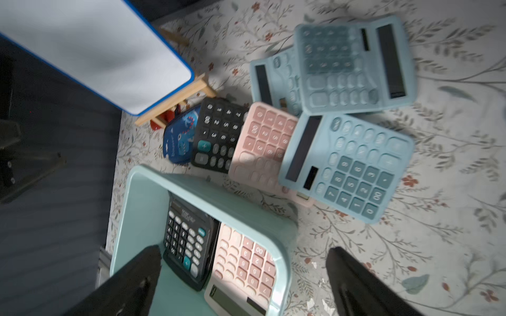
If the blue calculator at (x=346, y=159) were pushed a little toward the left edge of the frame, would it get farther from the centre?
no
If a grasp were aimed at the exact centre of this view, on which side of the blue calculator at (x=346, y=159) would the gripper close, right or left?
left
